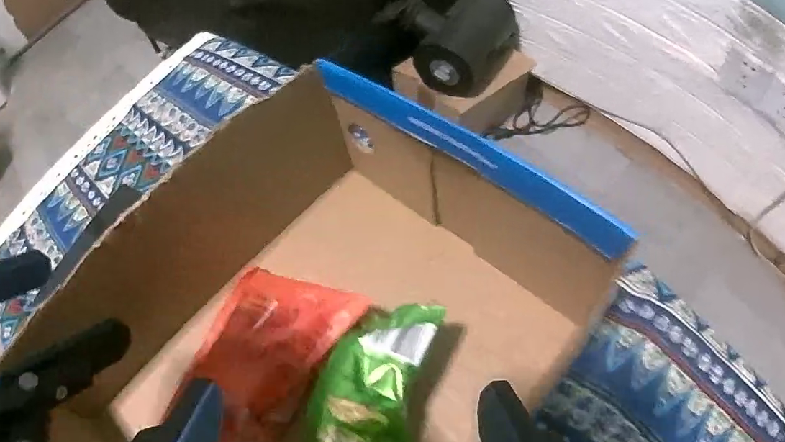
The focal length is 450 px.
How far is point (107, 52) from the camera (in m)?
1.320
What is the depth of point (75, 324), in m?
0.244
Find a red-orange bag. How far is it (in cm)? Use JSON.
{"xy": [273, 330], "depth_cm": 27.4}
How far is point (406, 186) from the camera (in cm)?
31.0
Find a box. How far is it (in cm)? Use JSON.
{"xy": [333, 181], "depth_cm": 35.4}
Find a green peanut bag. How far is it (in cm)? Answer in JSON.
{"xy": [357, 408], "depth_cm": 22.0}
